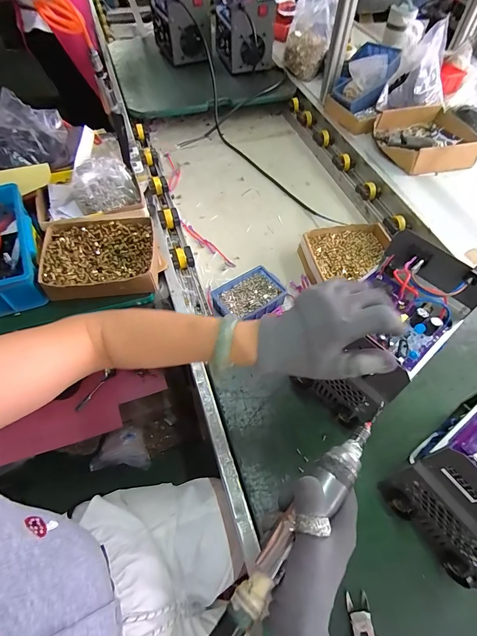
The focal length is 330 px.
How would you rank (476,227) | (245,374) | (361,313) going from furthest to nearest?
1. (476,227)
2. (245,374)
3. (361,313)

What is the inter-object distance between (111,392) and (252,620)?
31.52 inches

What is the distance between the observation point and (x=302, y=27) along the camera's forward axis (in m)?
1.226

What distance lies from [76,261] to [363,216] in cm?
76.0

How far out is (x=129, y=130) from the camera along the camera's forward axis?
1021mm

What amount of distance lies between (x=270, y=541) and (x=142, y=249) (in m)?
0.582

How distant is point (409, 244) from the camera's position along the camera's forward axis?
1.669 feet

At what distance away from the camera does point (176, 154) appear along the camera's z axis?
1.125 metres

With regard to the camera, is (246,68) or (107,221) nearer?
(107,221)

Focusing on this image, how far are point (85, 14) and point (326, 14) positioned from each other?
0.975 m

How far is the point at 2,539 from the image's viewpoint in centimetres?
22.2

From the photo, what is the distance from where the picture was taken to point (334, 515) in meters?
0.317

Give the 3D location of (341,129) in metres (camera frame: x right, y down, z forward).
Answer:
(0.324, -0.588, 1.078)

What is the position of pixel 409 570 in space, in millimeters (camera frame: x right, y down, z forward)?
(219, 325, 403)

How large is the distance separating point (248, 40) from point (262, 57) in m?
0.068

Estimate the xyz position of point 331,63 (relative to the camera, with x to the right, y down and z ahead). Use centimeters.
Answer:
(29.4, -79.9, 109.9)

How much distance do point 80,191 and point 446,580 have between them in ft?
2.976

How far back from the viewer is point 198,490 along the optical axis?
1.874 ft

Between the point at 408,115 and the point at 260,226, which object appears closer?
the point at 260,226

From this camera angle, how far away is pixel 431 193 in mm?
896

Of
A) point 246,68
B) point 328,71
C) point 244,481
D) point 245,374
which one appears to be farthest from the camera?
point 246,68

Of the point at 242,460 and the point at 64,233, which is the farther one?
the point at 64,233

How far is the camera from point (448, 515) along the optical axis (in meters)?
0.360
